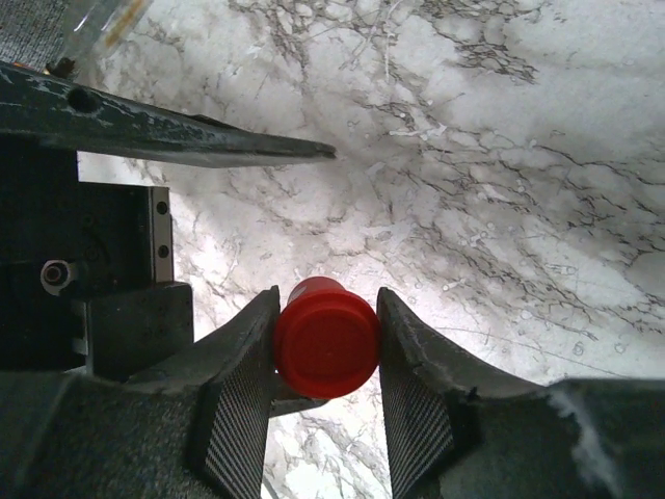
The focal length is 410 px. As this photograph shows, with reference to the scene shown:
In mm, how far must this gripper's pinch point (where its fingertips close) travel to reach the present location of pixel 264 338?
47

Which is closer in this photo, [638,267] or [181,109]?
[638,267]

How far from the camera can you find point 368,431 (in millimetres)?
317

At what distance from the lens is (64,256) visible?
14.5cm

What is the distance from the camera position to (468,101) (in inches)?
12.26

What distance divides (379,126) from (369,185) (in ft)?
0.169

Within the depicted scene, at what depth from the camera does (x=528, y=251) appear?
0.278m

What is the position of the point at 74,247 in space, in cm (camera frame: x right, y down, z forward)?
(-9.5, -0.1, 14.8)

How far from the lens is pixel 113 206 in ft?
0.575

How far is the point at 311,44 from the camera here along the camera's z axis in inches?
15.40

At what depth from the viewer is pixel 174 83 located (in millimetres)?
481

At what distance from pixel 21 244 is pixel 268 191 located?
0.268 meters

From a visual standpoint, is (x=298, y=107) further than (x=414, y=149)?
Yes

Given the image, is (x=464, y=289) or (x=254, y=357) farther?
(x=464, y=289)

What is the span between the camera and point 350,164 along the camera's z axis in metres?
0.353

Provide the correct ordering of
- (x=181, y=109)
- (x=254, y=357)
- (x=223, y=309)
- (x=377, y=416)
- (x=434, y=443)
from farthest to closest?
(x=181, y=109), (x=223, y=309), (x=377, y=416), (x=254, y=357), (x=434, y=443)

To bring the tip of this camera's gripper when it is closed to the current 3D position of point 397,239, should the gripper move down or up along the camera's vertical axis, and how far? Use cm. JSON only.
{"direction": "up", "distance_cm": 2.8}

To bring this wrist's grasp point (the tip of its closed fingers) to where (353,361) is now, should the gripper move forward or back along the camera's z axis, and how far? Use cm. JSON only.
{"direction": "back", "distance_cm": 2.4}

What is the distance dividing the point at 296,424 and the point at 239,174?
244 millimetres

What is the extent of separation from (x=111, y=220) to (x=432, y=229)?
0.220 metres

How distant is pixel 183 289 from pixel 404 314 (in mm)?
116

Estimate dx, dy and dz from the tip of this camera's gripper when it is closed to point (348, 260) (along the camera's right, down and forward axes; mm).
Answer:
(17, -11, 194)

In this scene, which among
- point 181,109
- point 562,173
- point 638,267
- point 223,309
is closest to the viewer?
point 638,267

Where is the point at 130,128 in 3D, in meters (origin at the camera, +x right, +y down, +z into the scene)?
(-0.064, -0.039, 0.127)

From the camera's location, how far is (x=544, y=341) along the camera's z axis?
267mm

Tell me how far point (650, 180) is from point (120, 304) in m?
0.302

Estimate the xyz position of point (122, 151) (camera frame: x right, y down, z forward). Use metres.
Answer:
(-0.071, -0.033, 0.135)
